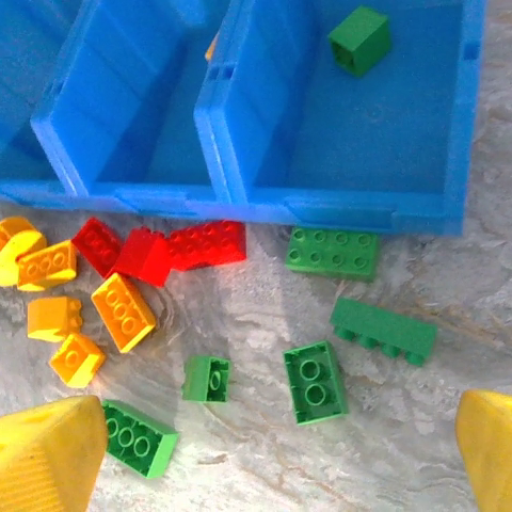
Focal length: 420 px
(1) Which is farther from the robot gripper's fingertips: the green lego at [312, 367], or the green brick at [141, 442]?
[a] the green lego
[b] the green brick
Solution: [b] the green brick
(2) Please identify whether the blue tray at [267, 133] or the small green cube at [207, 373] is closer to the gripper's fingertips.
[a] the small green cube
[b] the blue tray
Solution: [a] the small green cube
